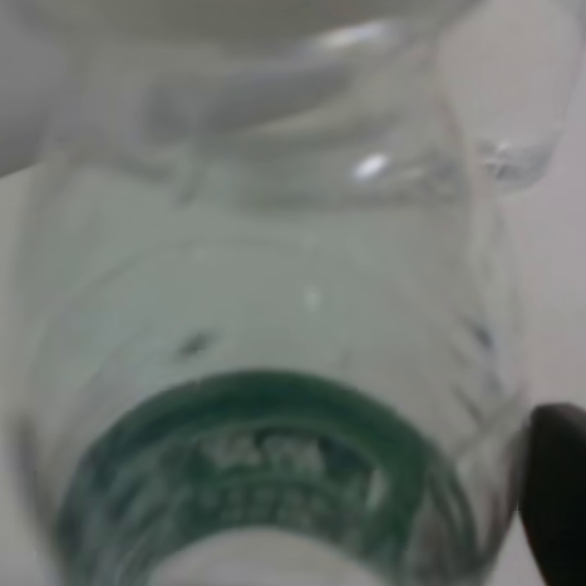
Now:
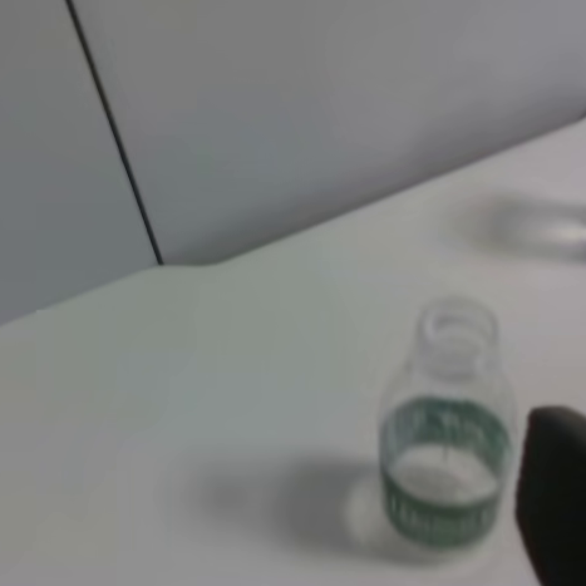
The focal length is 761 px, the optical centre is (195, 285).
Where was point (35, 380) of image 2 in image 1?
out of view
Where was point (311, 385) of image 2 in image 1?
out of view
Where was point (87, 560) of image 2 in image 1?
out of view
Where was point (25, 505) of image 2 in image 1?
out of view
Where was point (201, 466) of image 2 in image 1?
out of view
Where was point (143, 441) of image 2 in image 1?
out of view
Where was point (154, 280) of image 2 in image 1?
out of view
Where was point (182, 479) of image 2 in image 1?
out of view
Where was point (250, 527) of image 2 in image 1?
out of view
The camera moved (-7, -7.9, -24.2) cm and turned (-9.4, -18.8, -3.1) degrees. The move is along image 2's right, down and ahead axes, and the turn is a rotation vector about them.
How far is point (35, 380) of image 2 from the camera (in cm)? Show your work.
Same point in image 1: out of view, so can't triangulate
Depth ≈ 51.7 cm
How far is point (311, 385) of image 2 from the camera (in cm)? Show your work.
Same point in image 1: out of view, so can't triangulate
Depth ≈ 46.6 cm
